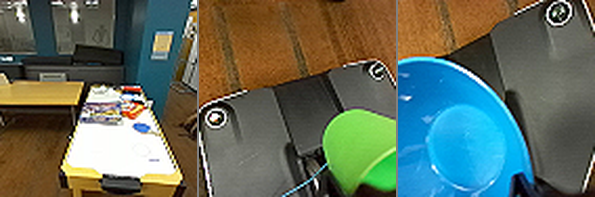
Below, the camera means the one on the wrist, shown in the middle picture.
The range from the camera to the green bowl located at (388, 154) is 0.099 meters.
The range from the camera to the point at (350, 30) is 1.023 meters.
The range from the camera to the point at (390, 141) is 0.107 meters.
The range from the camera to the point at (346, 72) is 0.640 meters.
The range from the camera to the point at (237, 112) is 0.523 meters.
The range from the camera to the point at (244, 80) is 0.836 meters.
